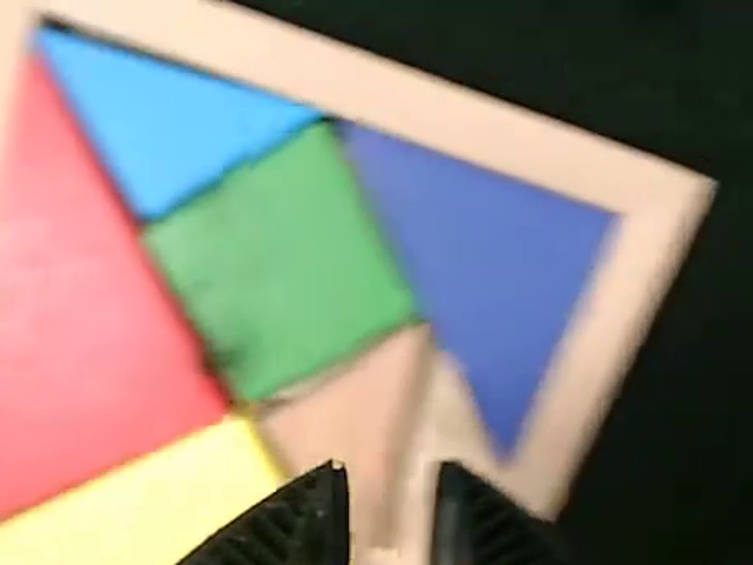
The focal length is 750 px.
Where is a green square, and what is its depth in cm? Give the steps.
Pixel: (278, 265)
Opposite edges: (232, 173), (336, 361)
Size in pixels = √((336 − 232)² + (361 − 173)²) = 215 px
Actual size ≈ 3.7 cm
Distance = focal length × actual size / size in pixels = 750 × 3.7 / 215 = 12.9 cm
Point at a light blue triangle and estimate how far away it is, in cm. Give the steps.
Pixel: (170, 125)
Opposite edges: (135, 212), (181, 64)
Size in pixels = √((181 − 135)² + (212 − 64)²) = 155 px
Actual size ≈ 2.6 cm
Distance = focal length × actual size / size in pixels = 750 × 2.6 / 155 = 12.6 cm
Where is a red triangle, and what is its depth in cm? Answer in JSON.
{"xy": [82, 374], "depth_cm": 14.2}
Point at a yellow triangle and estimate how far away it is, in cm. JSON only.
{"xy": [97, 544], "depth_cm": 15.3}
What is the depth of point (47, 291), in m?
0.14
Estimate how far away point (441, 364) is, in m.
0.14
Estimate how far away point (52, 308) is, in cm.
13.9
